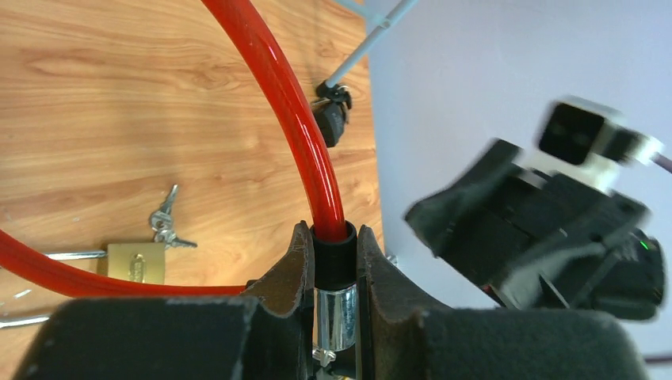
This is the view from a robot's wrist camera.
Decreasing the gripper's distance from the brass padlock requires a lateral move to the left.
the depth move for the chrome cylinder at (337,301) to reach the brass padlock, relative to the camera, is farther
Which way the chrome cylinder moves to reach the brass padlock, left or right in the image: left.
